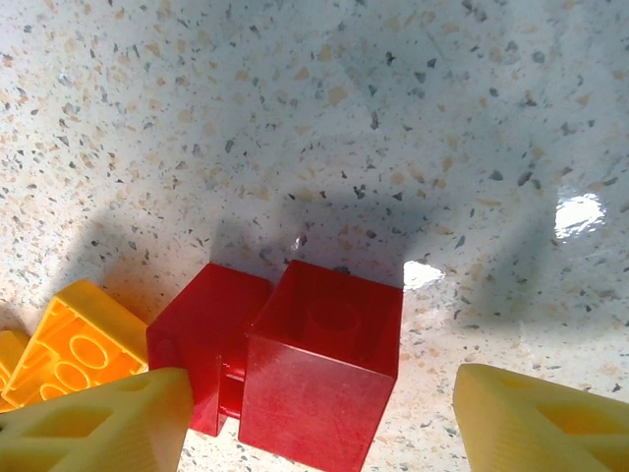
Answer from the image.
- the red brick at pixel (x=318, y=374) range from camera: 3.2in
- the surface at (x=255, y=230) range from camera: 4.2in
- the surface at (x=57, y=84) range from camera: 3.9in
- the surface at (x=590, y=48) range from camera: 2.8in
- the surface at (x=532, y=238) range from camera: 3.5in
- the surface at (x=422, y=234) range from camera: 3.7in
